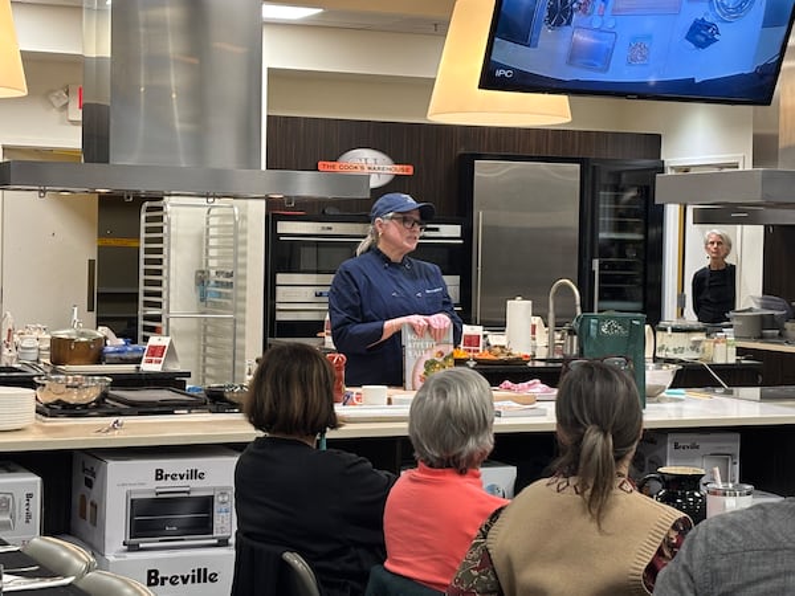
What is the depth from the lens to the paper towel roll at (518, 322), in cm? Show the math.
Edges: (519, 296), (518, 354)
Real size parallel to the image plane ≈ 31.1 cm
Size in the image = √((519 − 518)² + (354 − 296)²) = 58 px
Focal length ≈ 1400 px
Distance = focal length × real size / size in the image = 1400 × 31.1 / 58 = 750.7 cm
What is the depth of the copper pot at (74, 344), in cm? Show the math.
Edges: (49, 346), (104, 346)
Real size parallel to the image plane ≈ 27.5 cm
Size in the image = 104 − 49 = 55 px
Distance = focal length × real size / size in the image = 1400 × 27.5 / 55 = 700.0 cm
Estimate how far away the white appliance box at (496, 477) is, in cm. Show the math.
Edges: (498, 461), (498, 497)
Real size parallel to the image plane ≈ 11.9 cm
Size in the image = 497 − 461 = 36 px
Distance = focal length × real size / size in the image = 1400 × 11.9 / 36 = 462.8 cm
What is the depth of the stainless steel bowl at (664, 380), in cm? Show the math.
Edges: (654, 362), (654, 397)
Real size parallel to the image plane ≈ 13.7 cm
Size in the image = 397 − 362 = 35 px
Distance = focal length × real size / size in the image = 1400 × 13.7 / 35 = 548.0 cm
